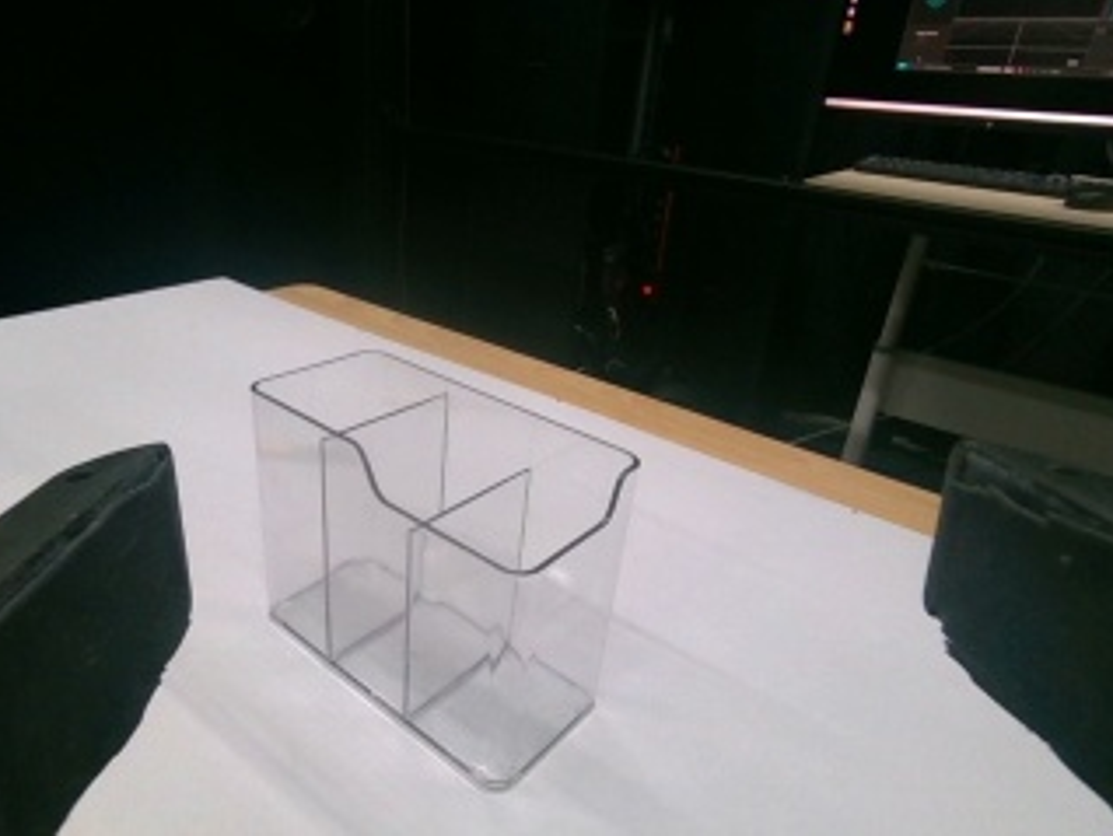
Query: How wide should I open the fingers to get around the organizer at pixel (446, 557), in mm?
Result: Edge to edge, the organizer at pixel (446, 557) spans 131 mm.
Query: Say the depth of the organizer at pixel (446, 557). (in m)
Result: Looking through the camera, the organizer at pixel (446, 557) is about 0.218 m away.
